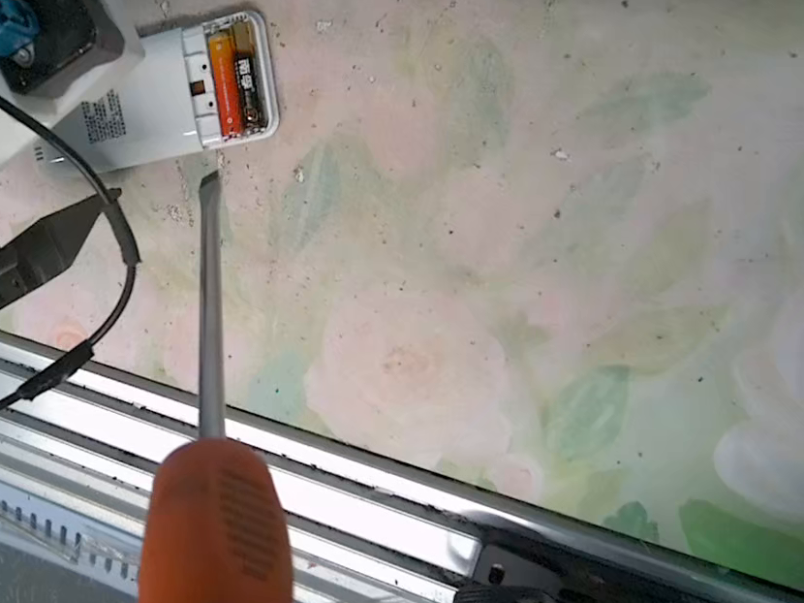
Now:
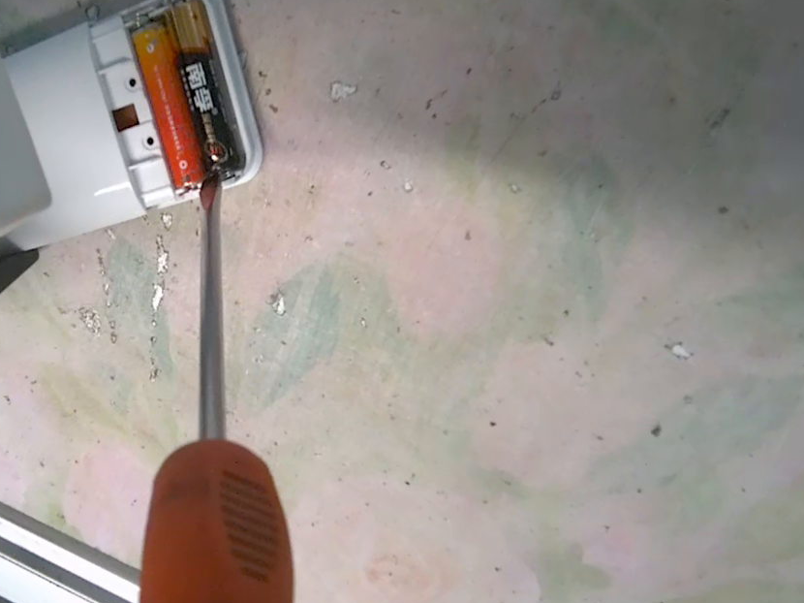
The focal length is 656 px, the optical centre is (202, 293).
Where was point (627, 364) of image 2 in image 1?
[529, 171]
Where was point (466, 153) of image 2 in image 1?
[405, 51]
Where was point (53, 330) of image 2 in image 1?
[150, 225]
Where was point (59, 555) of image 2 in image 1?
[163, 404]
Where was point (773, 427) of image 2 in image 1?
[631, 195]
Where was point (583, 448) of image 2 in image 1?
[513, 237]
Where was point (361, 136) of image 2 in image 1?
[339, 52]
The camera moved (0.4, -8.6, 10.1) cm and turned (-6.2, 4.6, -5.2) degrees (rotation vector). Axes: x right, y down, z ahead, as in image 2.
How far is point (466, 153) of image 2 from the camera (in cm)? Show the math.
In image 1: (405, 51)
Lens distortion: small, but non-square pixels can throw off triangulation
Depth ≈ 18.0 cm
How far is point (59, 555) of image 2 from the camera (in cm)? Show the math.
In image 1: (163, 404)
Lens distortion: small, but non-square pixels can throw off triangulation
Depth ≈ 26.9 cm
